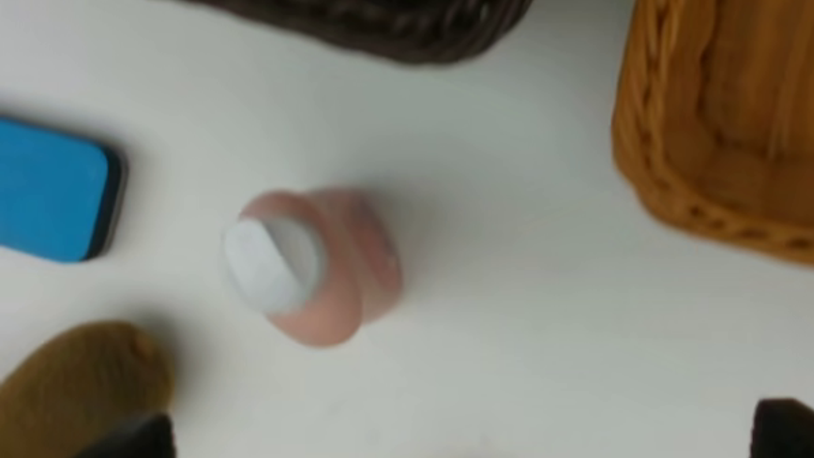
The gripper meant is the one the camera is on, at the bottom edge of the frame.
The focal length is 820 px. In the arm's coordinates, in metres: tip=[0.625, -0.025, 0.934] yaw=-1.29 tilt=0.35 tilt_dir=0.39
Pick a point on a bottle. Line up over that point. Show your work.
Bottle: pixel (348, 288)
Where the gripper would land: (470, 290)
Gap right in the image: about -0.037 m
Gap up in the image: about 0.011 m
Image right, in the arm's axes = (cos(yaw), sin(yaw)) = (cos(-1.29), sin(-1.29)) = (0.277, -0.961)
Image up, in the arm's axes = (-sin(yaw), cos(yaw)) = (0.961, 0.277)
Move = gap right * image right + gap up * image up = -0.037 * (0.277, -0.961) + 0.011 * (0.961, 0.277) = (0.000, 0.039) m
Target = tip + move = (0.625, -0.025) + (0.000, 0.039) = (0.625, 0.014) m
Distance to move = sqrt(0.000^2 + 0.039^2) = 0.039 m
Lined up before moving (within 0.02 m)? 0.039 >= 0.02, so no
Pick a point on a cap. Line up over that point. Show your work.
Cap: pixel (270, 259)
Where the gripper would land: (470, 290)
Gap right in the image: about -0.054 m
Gap up in the image: about 0.021 m
Image right, in the arm's axes = (cos(yaw), sin(yaw)) = (cos(-1.29), sin(-1.29)) = (0.277, -0.961)
Image up, in the arm's axes = (-sin(yaw), cos(yaw)) = (0.961, 0.277)
Move = gap right * image right + gap up * image up = -0.054 * (0.277, -0.961) + 0.021 * (0.961, 0.277) = (0.005, 0.058) m
Target = tip + move = (0.625, -0.025) + (0.005, 0.058) = (0.630, 0.033) m
Distance to move = sqrt(0.005^2 + 0.058^2) = 0.058 m
Lined up before moving (within 0.02 m)? 0.058 >= 0.02, so no
